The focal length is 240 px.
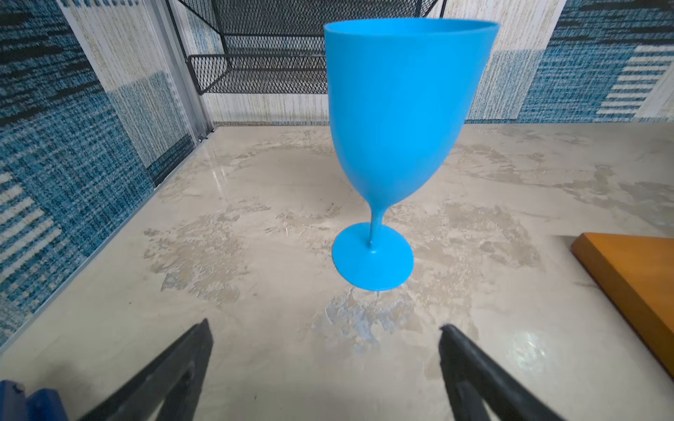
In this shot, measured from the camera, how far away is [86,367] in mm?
162

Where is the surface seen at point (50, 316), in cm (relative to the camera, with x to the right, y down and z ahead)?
(-22.0, 8.6, 19.0)

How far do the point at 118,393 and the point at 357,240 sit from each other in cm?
19.2

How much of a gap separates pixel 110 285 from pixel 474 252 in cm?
33.0

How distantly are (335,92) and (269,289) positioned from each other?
15.4 centimetres

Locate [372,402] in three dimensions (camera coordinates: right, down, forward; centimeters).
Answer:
(3.0, 11.2, 14.2)

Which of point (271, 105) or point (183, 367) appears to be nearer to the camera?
point (183, 367)

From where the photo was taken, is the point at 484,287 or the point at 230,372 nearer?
the point at 230,372

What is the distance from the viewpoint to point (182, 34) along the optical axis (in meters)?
0.41

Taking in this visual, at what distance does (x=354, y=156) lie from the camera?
0.432ft

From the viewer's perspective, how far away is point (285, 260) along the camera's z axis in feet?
0.72

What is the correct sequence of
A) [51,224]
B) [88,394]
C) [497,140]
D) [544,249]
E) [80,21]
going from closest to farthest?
[88,394], [544,249], [51,224], [80,21], [497,140]

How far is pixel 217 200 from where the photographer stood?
0.29 metres

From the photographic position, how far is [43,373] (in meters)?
0.16

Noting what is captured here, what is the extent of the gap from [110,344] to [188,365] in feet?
0.49

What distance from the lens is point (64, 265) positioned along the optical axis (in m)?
0.27

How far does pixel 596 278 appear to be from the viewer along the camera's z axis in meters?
0.19
